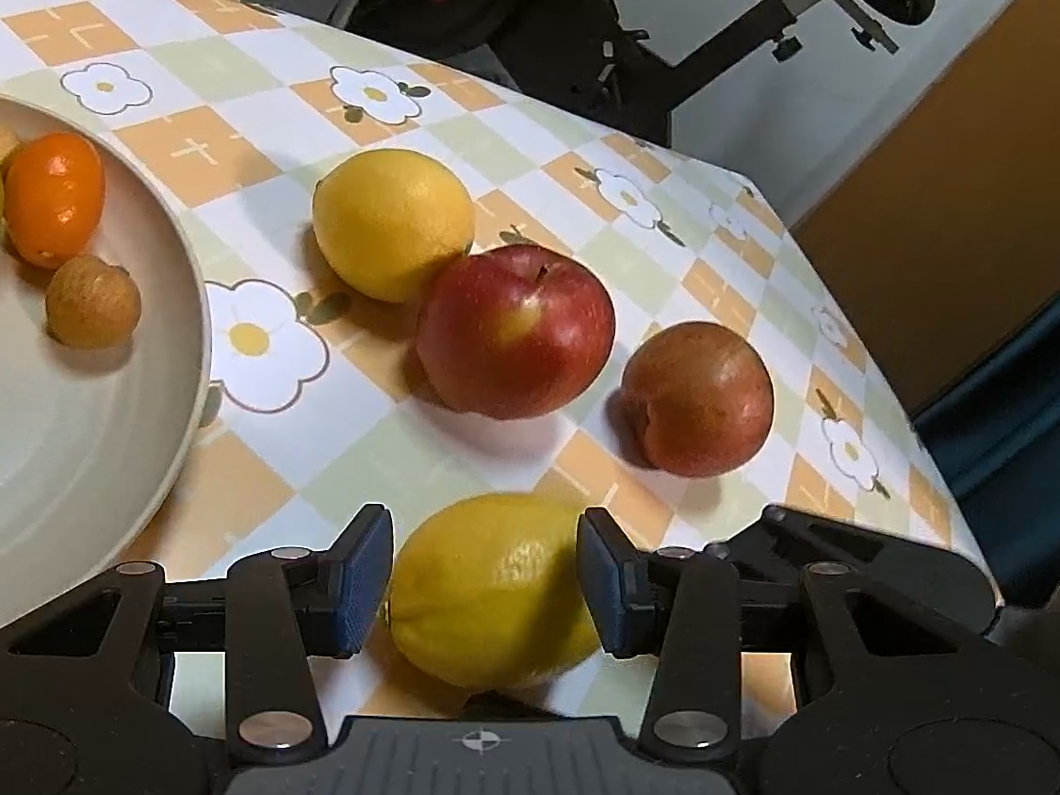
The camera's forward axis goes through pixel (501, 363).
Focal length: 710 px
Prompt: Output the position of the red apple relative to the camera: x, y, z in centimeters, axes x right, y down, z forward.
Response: (1.1, -0.7, 22.0)

